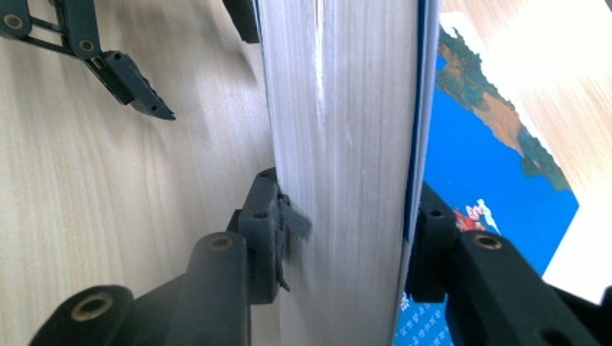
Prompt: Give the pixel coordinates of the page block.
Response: (x=339, y=144)

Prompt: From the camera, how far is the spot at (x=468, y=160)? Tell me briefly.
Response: Looks like 23.8 cm.

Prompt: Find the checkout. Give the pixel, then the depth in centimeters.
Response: I can't spot any checkout.

